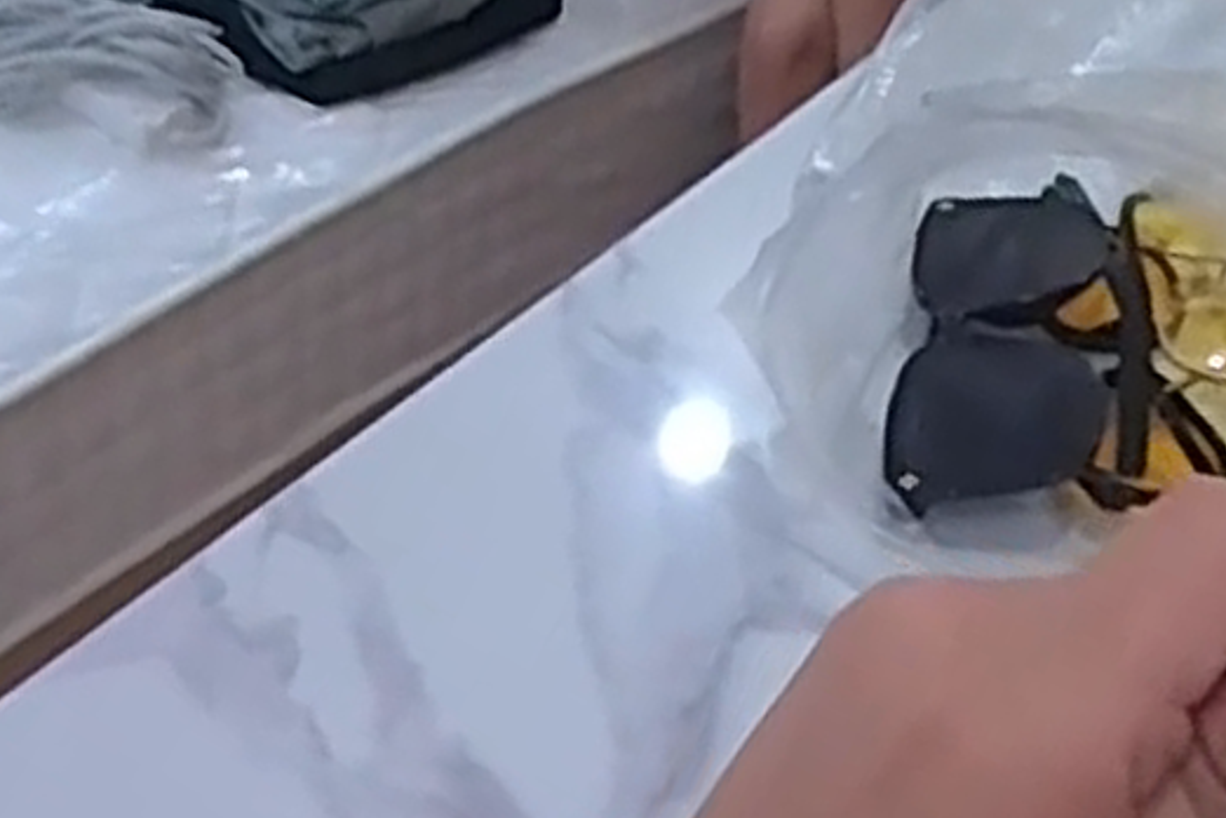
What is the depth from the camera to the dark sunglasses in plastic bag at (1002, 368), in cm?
49.0
